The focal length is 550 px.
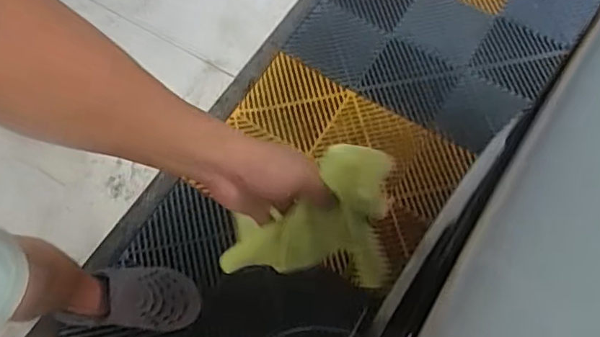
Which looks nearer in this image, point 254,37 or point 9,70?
point 9,70

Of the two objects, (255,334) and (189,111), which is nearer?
(189,111)

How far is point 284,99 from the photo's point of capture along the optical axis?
1266 millimetres

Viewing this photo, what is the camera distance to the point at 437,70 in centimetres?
132.6

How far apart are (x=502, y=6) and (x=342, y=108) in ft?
1.713

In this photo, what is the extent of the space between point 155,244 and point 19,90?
2.504 feet

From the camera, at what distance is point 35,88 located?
36.5cm

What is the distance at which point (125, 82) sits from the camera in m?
0.404

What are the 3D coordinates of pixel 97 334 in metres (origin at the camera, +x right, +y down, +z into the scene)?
(-0.374, 0.307, 0.997)

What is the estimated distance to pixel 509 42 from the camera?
1362 millimetres

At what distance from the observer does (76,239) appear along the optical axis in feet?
3.538

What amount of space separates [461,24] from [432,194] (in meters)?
0.475

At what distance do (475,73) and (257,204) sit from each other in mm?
968

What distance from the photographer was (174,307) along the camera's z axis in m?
0.986

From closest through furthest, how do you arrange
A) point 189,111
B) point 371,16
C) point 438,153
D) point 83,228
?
point 189,111
point 83,228
point 438,153
point 371,16

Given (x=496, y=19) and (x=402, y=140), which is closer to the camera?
(x=402, y=140)

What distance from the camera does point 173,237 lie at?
1.097 meters

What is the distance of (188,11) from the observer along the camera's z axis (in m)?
1.364

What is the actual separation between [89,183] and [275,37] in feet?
1.800

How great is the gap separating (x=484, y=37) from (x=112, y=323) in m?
1.065

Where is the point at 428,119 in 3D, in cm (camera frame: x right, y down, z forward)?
(30.0, -11.5, 129.7)

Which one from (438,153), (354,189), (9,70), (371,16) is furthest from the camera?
(371,16)

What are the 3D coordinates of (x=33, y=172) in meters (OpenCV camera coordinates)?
(-0.554, 0.008, 1.123)
